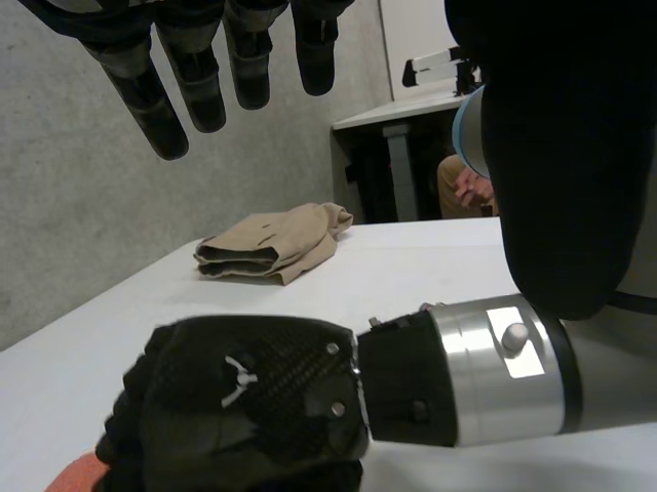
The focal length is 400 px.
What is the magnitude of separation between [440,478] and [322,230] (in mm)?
478

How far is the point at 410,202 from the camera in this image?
181.6cm

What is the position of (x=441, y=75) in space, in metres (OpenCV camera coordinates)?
(0.548, -0.852, 1.957)

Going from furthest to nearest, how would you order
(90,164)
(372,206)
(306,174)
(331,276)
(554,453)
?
(372,206), (306,174), (90,164), (331,276), (554,453)

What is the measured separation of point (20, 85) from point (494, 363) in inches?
32.88

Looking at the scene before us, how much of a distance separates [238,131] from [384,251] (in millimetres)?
737

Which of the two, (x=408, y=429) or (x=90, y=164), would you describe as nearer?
(x=408, y=429)

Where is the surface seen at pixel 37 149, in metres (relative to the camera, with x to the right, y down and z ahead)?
(-0.505, -0.174, 0.690)

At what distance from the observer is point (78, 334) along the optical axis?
0.625 m

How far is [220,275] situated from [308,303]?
0.206 meters

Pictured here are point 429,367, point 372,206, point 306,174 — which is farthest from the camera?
point 372,206

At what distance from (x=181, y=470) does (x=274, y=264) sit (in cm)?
46.8

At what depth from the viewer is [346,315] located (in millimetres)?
507

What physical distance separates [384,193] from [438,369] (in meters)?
1.949

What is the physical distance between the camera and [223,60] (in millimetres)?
1143

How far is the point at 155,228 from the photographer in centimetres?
91.4

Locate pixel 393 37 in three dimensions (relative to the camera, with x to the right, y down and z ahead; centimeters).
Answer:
(41.2, -136.7, 257.6)

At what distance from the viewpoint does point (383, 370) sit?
18.5 cm

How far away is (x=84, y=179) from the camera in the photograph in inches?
30.09

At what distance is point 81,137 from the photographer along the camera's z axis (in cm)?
76.3

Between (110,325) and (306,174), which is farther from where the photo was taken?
(306,174)

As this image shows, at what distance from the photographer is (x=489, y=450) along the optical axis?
29.1cm
